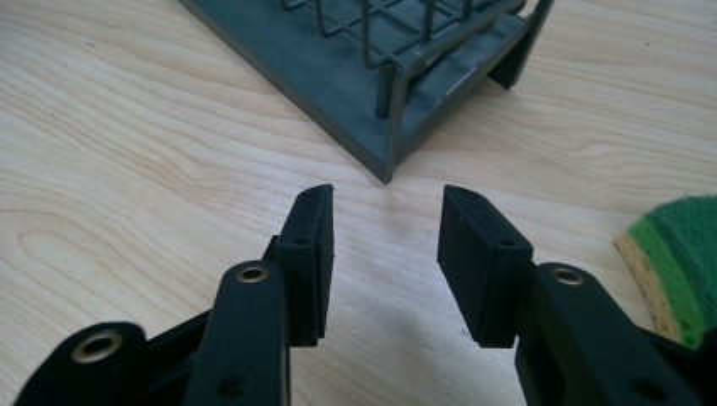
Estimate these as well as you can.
> What's the distance from my viewpoint to point x=629, y=246? I need it in centimeters.
13.8
> How far would I have to move to get from point x=567, y=210 to point x=629, y=246 in a straight line? I need it in centimeters.
2.5
> Find the distance between point x=670, y=210 and the camera. I need it in centimeters.
12.7
> distance camera point x=257, y=301
I need it in centimeters.
6.3
> Based on this photo, what's the distance between point x=670, y=210 and point x=257, y=301? I need it in centimeters.
14.2
